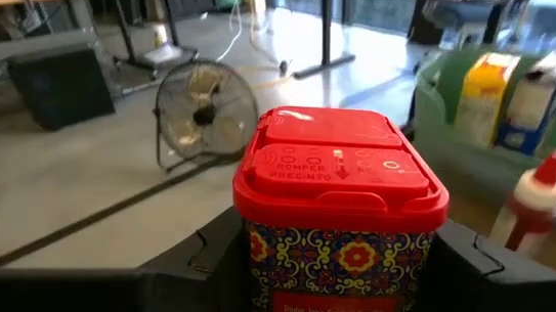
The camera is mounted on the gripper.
Operator: Does the patterned floral wrap at pixel column 356, row 255 sit beyond the 3cm mark from the camera? Answer yes or no.
Robot: Yes.
Operator: Tell me the distance between the camera and point column 87, row 107. Give it in centimeters.
Robot: Relative to the camera, point column 87, row 107 sits at a depth of 241.0cm.
Operator: Tell me if point column 457, row 100 is nearer to the camera than 50cm. Answer yes or no.
Robot: Yes.
Operator: Check whether the distance from the camera to point column 355, row 295 is below 5cm. Answer yes or no.
Robot: No.
Operator: Tell me the distance between the camera and point column 280, row 97. Give it in centimeters.
Robot: Point column 280, row 97 appears at a camera distance of 258.5cm.
